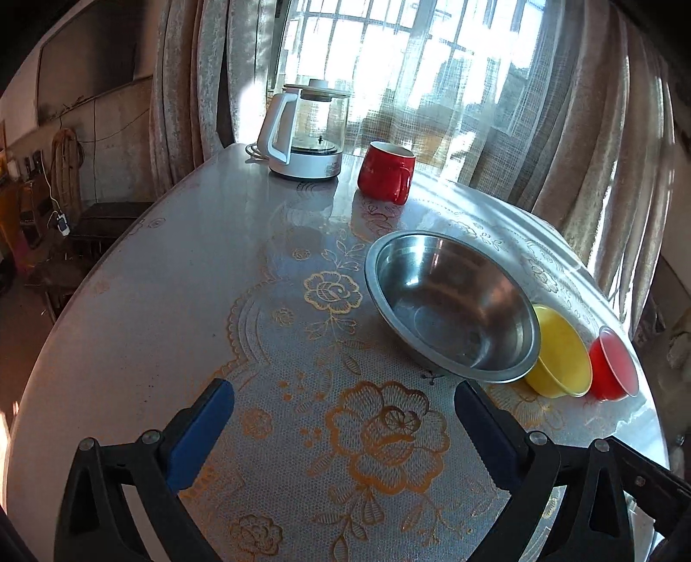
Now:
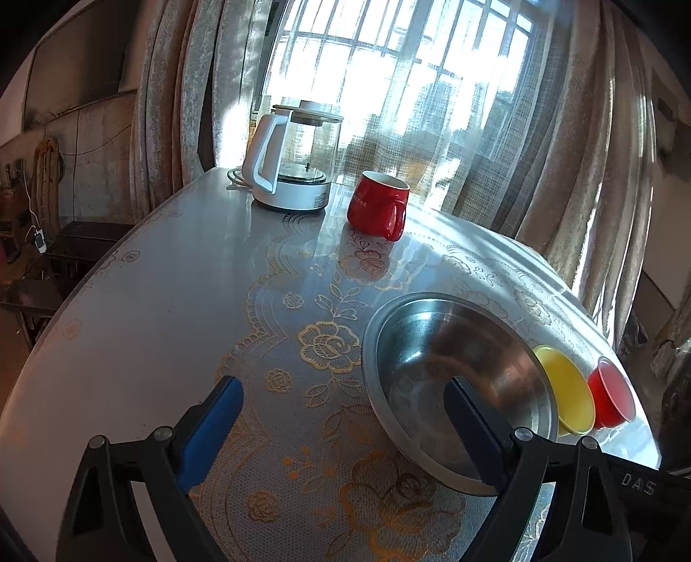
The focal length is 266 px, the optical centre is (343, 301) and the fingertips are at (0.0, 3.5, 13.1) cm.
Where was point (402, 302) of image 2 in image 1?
[398, 236]
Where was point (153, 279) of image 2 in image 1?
[176, 240]
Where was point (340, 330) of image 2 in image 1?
[342, 278]
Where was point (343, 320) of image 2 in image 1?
[346, 271]
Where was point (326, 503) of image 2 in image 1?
[314, 425]
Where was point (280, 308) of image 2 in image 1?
[289, 259]
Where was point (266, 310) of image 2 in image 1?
[276, 261]
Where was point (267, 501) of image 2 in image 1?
[261, 418]
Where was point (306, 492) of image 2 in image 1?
[297, 412]
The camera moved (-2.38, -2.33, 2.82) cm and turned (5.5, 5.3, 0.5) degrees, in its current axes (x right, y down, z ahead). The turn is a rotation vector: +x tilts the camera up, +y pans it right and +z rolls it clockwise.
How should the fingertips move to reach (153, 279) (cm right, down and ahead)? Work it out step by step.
Match in image 1: (176, 240)
Lens distortion: too large to triangulate
Depth ≈ 22.5 cm
Right of the camera ≈ -19.8 cm
Down from the camera ≈ -2.3 cm
Offset = (right, down, depth) − fingertips = (-19.8, -2.3, 22.5) − (0.0, 3.5, 13.1) = (-19.8, -5.8, 9.4) cm
Between the fingers? no
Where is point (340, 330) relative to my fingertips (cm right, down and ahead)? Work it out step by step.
Match in image 1: (342, 278)
Lens distortion: small
Corrected for the turn = (342, 278) rotated by (-5.5, -5.3, -0.5) degrees = (317, 304)
Parallax in y = 304 − 330 = -26 px
Pixels from centre = 304 − 301 = 3 px
Depth = (focal length × move down − pixels from centre × move ahead) / parallax = (266 × (-2.33) − 3 × 2.82) / (-26) = (-619.78 − 8.46) / (-26) = -628.24 / (-26) = 24.2 cm
Right of the camera = (x − centre x) × depth / focal length = (340 − 343) × 24.2 / 266 = -0.3 cm
Down from the camera = (y − centre y) × depth / focal length = (330 − 301) × 24.2 / 266 = 2.6 cm
Offset = (right, down, depth) − fingertips = (-0.3, 2.6, 24.2) − (0.0, 3.5, 13.1) = (-0.3, -0.9, 11.1) cm
Between the fingers? no
